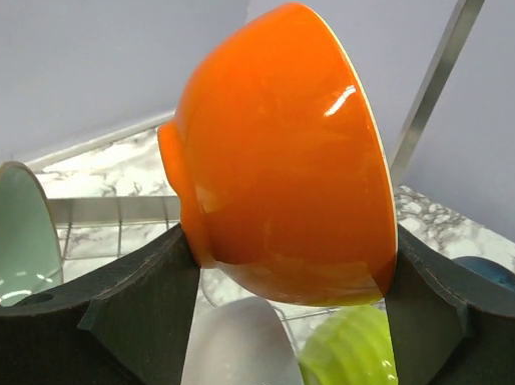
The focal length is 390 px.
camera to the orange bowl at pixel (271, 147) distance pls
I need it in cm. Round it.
11
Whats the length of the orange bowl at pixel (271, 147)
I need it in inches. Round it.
4
